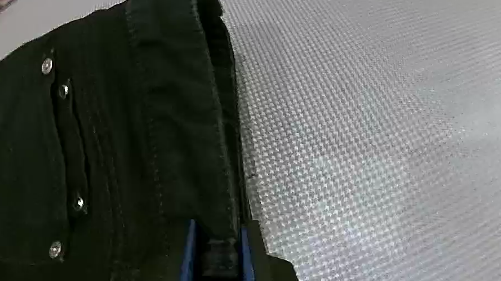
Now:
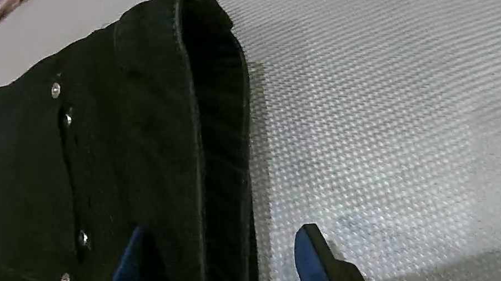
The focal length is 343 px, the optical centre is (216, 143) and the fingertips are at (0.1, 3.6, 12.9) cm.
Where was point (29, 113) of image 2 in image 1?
[15, 92]
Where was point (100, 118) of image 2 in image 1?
[106, 85]
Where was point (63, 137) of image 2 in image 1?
[56, 108]
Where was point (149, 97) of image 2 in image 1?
[168, 64]
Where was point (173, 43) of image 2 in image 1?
[190, 18]
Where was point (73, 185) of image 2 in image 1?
[61, 152]
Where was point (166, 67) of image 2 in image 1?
[185, 39]
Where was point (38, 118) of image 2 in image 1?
[25, 96]
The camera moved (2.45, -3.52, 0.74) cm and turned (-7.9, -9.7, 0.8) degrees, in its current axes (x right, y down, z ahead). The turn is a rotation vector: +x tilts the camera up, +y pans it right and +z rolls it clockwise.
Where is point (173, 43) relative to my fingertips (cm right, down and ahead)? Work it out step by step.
Match in image 1: (190, 18)
Lens distortion: small
With the camera's turn undone = (190, 18) rotated by (7.9, 9.7, -0.8) degrees = (246, -39)
Shift in y = -39 − 43 = -82 px
Pixels from centre = -39 − 143 = -182 px
Depth = (focal length × move down − pixels from centre × move ahead) ÷ shift = (343 × (-3.52) − (-182) × 0.74) ÷ (-82) = (-1207.36 − (-134.68)) ÷ (-82) = -1072.68 ÷ (-82) = 13.1 cm
Right of the camera ≈ -1.8 cm
Down from the camera ≈ -4.0 cm
From the fingertips = (right, down, depth) − fingertips = (-1.8, -4.0, 13.1) − (0.1, 3.6, 12.9) = (-1.9, -7.6, 0.2) cm
If I closed now, would that point be between the fingertips? no
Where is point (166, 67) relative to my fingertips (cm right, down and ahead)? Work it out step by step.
Match in image 1: (185, 39)
Lens distortion: small
With the camera's turn undone = (185, 39) rotated by (7.9, 9.7, -0.8) degrees = (241, -15)
Shift in y = -15 − 67 = -82 px
Pixels from centre = -15 − 143 = -158 px
Depth = (focal length × move down − pixels from centre × move ahead) ÷ shift = (343 × (-3.52) − (-158) × 0.74) ÷ (-82) = (-1207.36 − (-116.92)) ÷ (-82) = -1090.44 ÷ (-82) = 13.3 cm
Right of the camera = (x − centre x) × depth ÷ focal length = (166 − 216) × 13.3 ÷ 343 = -1.9 cm
Down from the camera = (y − centre y) × depth ÷ focal length = (67 − 143) × 13.3 ÷ 343 = -2.9 cm
From the fingertips = (right, down, depth) − fingertips = (-1.9, -2.9, 13.3) − (0.1, 3.6, 12.9) = (-2.0, -6.5, 0.4) cm
If I closed now, would that point be between the fingertips? no
